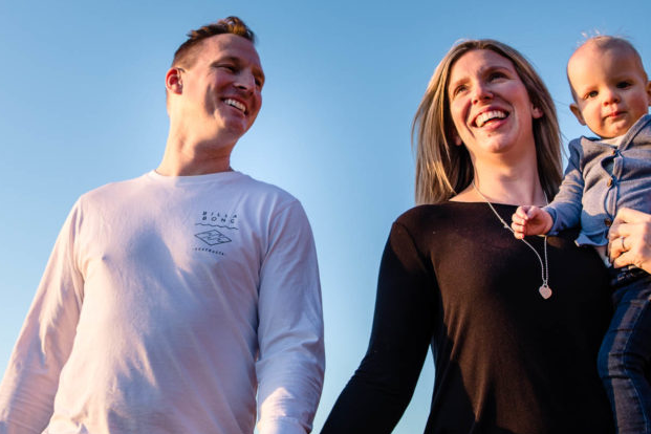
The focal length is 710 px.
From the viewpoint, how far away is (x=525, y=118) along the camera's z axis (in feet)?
9.29

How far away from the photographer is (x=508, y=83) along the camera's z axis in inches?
112

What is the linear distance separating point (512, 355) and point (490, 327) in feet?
0.38

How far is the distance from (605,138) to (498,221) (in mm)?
720

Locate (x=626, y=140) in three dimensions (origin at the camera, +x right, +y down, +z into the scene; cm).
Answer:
(115, -29, 267)

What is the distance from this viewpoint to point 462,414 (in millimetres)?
2082

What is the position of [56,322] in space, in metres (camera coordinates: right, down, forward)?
(-0.99, 0.39, 2.67)

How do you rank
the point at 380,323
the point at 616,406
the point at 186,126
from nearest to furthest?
the point at 616,406 < the point at 380,323 < the point at 186,126

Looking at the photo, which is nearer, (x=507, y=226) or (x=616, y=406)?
(x=616, y=406)

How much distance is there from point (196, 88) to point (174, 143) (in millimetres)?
240

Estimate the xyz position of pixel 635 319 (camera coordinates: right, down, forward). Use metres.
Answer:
(0.95, 0.31, 2.12)

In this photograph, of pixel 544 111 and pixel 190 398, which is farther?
pixel 544 111

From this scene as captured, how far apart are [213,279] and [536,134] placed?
5.21ft

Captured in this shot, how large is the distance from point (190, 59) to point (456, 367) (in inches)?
70.0

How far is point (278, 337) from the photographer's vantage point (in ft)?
7.51

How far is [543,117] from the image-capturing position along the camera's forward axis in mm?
3071

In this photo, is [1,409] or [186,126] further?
[186,126]

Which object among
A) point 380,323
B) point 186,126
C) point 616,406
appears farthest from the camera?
point 186,126

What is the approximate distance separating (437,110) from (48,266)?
5.61ft

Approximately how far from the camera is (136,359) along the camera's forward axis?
2.27 metres

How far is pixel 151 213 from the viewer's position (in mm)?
2617

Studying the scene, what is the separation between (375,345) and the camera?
2.36m

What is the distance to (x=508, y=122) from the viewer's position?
2781 mm
